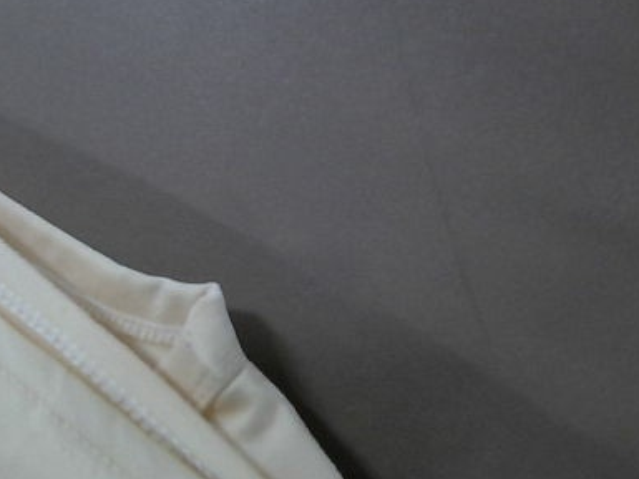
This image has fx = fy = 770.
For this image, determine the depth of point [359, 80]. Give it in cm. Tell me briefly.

Depth: 18.8 centimetres.

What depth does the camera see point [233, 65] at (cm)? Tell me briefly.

It's 20.0 centimetres away.

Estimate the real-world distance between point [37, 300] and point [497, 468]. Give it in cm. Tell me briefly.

I get 12.2 centimetres.

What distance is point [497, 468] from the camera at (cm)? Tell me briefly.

It's 16.9 centimetres away.

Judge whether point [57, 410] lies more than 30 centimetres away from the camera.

No

